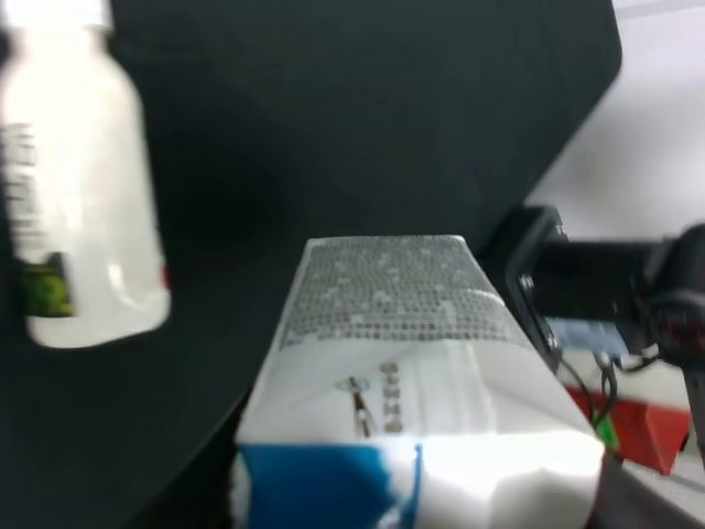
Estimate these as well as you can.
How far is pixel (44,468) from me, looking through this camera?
298 millimeters
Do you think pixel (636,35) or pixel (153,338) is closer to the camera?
Pixel (153,338)
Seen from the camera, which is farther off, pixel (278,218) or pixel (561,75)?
Pixel (561,75)
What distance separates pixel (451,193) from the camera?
483 millimeters
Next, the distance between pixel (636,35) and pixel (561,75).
136 millimeters
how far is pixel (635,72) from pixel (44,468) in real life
632 millimeters
